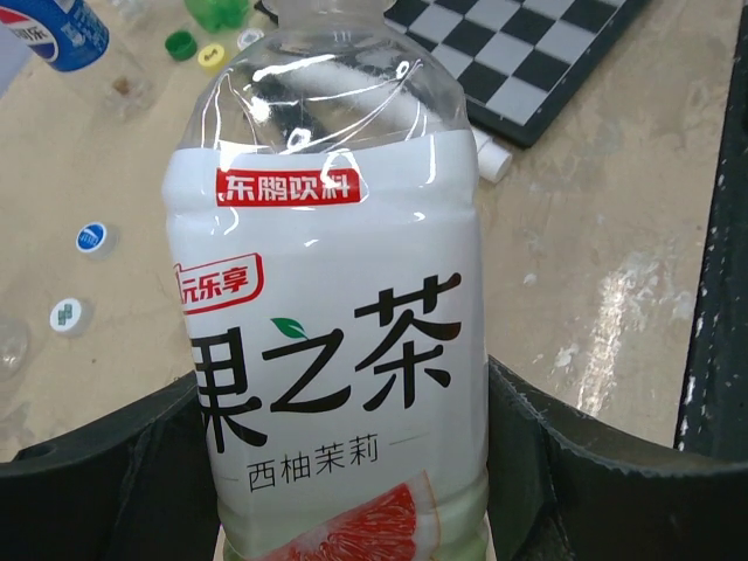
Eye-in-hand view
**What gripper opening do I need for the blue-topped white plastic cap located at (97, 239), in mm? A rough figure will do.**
32 millimeters

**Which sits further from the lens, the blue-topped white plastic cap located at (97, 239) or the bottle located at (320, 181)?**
The blue-topped white plastic cap

